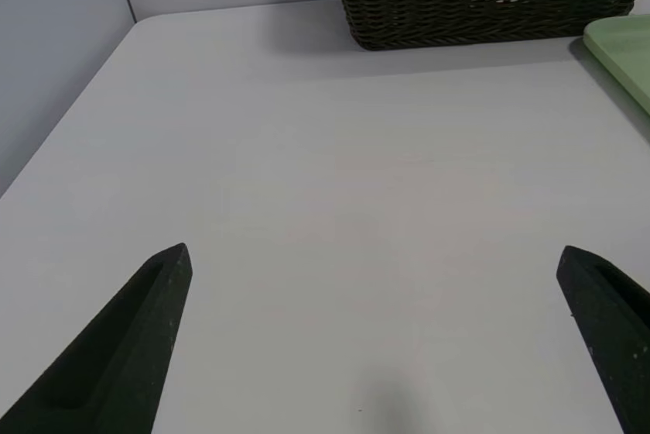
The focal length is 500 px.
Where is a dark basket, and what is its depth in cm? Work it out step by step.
Location: (398, 18)
Opposite edges: (347, 20), (594, 20)
Apparent size = 594 - 347 = 247 px
Physical size ≈ 21.1 cm
Depth = focal length * physical size / apparent size = 500 * 21.1 / 247 = 42.7 cm
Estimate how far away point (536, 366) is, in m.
0.20
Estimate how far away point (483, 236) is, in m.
0.26
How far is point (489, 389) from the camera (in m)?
0.20
